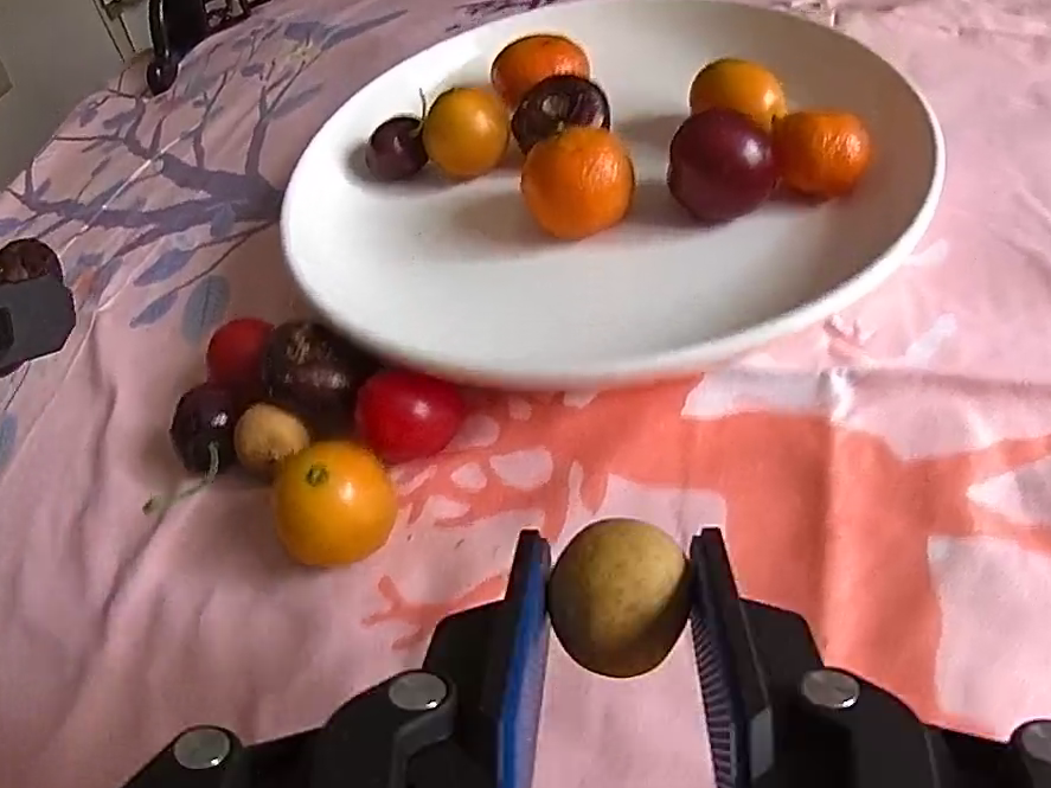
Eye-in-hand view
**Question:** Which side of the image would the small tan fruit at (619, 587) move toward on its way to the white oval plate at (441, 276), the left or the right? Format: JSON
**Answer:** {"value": "left"}

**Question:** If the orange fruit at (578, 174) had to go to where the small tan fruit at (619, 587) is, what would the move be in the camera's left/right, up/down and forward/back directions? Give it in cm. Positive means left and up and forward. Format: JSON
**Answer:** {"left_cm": -1.5, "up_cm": -9.9, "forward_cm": -13.7}

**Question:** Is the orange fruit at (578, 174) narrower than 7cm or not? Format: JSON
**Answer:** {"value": true}

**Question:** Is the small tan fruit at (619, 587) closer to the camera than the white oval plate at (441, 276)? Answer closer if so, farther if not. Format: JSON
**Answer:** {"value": "closer"}

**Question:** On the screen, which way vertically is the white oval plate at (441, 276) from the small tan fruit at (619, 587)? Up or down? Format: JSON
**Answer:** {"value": "up"}

